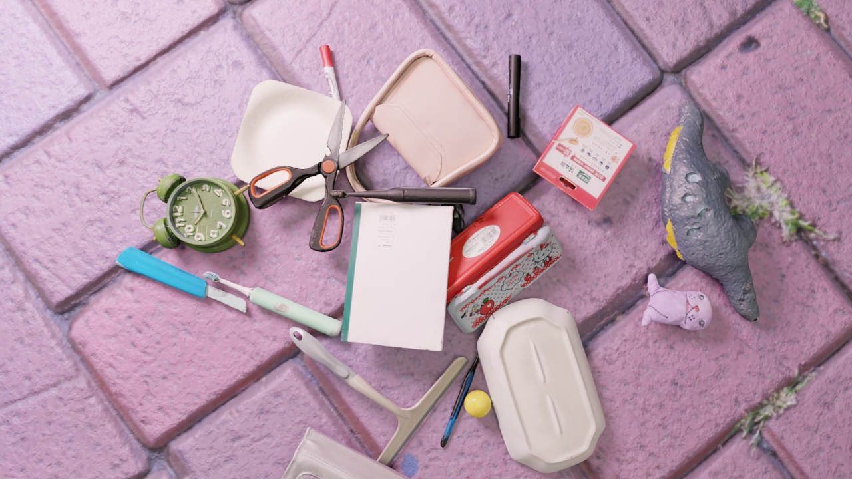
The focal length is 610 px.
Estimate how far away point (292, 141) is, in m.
0.916
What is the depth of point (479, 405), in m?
0.894
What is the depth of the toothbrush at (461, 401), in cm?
93.1
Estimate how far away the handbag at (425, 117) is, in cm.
92.7
